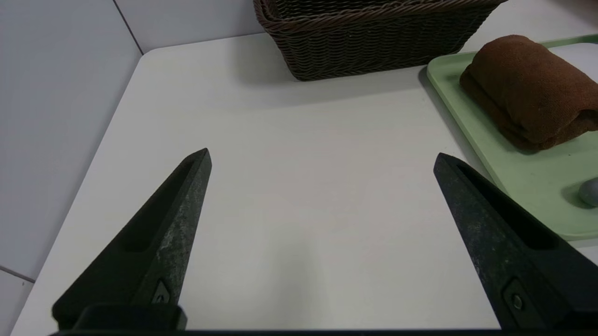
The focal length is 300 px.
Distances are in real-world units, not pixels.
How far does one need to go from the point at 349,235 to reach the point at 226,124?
0.207 meters

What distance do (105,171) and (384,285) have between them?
0.322m

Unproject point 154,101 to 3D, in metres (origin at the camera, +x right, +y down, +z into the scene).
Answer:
(-0.200, -0.090, 0.423)

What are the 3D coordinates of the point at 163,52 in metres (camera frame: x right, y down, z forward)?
(-0.226, -0.195, 0.512)

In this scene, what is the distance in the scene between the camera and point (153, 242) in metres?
0.074

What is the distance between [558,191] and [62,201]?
19.06 inches

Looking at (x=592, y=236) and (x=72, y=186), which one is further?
(x=72, y=186)

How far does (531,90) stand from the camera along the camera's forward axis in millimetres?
281

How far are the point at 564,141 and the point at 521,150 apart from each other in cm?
3.4

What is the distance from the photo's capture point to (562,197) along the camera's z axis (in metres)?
0.264

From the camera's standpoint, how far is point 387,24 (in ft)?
1.099

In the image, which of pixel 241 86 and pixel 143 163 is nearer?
pixel 143 163

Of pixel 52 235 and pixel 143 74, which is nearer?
pixel 52 235

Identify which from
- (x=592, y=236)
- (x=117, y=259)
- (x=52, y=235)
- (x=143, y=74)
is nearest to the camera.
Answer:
(x=117, y=259)

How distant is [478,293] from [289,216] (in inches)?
6.37

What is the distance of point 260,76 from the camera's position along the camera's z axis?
0.435 m

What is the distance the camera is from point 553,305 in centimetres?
6.3

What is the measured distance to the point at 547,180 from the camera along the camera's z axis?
0.904ft

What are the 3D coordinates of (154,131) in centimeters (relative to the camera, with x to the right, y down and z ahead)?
(-17.9, -4.4, 38.2)

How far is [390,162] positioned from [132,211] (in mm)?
269

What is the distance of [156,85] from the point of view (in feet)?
1.473

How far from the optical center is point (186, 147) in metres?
0.357

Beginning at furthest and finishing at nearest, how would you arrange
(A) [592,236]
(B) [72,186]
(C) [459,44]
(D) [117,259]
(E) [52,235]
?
(C) [459,44] > (B) [72,186] > (E) [52,235] > (A) [592,236] > (D) [117,259]
